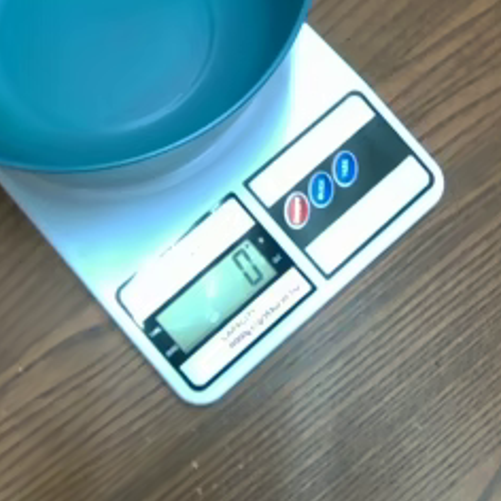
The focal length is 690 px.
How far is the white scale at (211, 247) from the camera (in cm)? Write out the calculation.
Actual size: about 15.1 cm
Edges: (93, 293), (353, 71)
Size in pixels = sqrt((353 - 93)^2 + (293 - 71)^2) = 342 px
Distance = focal length * actual size / size in pixels = 690 * 15.1 / 342 = 30.5 cm
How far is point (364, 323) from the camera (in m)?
0.31
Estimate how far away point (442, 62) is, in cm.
33.5
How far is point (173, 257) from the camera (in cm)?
29.5
